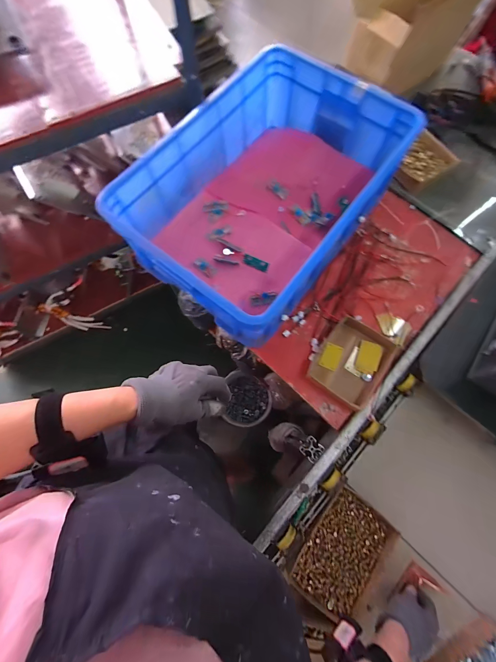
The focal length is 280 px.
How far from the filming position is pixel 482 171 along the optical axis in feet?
2.677

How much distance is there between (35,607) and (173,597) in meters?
0.062

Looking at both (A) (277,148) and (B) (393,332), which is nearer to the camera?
(B) (393,332)

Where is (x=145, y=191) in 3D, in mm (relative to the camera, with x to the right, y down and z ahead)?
(-228, -309, 619)

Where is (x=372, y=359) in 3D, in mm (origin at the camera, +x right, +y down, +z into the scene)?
(292, 67, 654)

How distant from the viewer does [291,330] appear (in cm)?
68.2

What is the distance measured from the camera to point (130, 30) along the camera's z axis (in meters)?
0.963

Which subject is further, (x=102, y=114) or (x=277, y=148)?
(x=277, y=148)

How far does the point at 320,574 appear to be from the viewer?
0.574 metres

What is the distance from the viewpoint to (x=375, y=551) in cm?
59.4

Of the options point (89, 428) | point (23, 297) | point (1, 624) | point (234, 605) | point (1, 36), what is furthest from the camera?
point (23, 297)

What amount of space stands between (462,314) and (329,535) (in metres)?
0.607

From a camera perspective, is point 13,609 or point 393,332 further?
point 393,332

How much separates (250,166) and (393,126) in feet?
1.160

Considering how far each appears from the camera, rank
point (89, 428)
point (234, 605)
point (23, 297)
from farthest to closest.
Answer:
point (23, 297) → point (89, 428) → point (234, 605)

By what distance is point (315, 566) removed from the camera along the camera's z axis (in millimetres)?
576

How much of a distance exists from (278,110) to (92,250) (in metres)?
0.791

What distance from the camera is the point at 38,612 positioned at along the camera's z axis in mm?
126

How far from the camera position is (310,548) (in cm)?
58.1

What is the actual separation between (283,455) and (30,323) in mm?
1272

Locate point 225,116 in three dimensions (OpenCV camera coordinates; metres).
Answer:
(-0.054, -0.520, 0.677)

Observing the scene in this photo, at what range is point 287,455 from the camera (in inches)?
40.58

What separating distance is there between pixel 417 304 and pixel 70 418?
0.753 metres
